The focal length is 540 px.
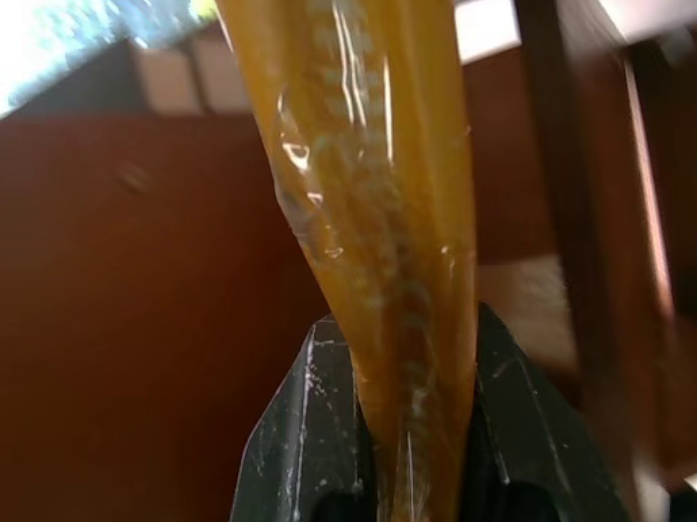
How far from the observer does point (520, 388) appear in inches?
2.54

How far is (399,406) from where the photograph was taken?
65 millimetres

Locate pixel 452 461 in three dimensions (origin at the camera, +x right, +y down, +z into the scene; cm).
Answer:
(1.3, 2.5, 6.5)

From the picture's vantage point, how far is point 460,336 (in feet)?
0.205

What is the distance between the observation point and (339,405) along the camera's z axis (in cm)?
6.2

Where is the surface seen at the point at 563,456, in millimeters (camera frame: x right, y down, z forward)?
(24, 22, 59)

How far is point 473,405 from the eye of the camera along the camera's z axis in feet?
0.210

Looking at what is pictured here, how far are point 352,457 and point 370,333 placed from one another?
1.4 cm

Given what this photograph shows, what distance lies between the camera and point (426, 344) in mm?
63

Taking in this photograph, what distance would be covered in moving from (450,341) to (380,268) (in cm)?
1.2

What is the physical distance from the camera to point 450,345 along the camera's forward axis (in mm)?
63

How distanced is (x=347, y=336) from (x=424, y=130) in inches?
0.98

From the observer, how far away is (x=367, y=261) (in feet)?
0.200

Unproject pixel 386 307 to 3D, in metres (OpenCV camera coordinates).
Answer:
(0.004, 0.005, 0.062)

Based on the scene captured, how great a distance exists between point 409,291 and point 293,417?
2.0cm

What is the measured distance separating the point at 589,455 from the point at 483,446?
12mm

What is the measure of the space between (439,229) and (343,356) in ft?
0.069

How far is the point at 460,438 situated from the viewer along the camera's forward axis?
65 millimetres
